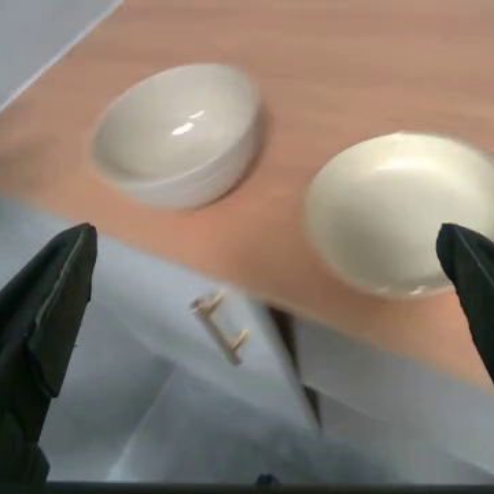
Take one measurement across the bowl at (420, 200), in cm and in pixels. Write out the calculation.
True span ~ 15.0 cm
Edge pixels: (330, 268), (484, 153)
Span in pixels = sqrt((484 - 330)**2 + (268 - 153)**2) = 192 px
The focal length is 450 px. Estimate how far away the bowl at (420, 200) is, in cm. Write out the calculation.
Depth = focal length * true span / span in pixels = 450 * 15.0 / 192 = 35.2 cm
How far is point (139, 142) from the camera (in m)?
0.483
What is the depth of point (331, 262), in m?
0.347
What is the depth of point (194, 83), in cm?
48.8
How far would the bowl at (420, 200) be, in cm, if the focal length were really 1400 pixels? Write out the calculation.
Depth = focal length * true span / span in pixels = 1400 * 15.0 / 192 = 109.4 cm
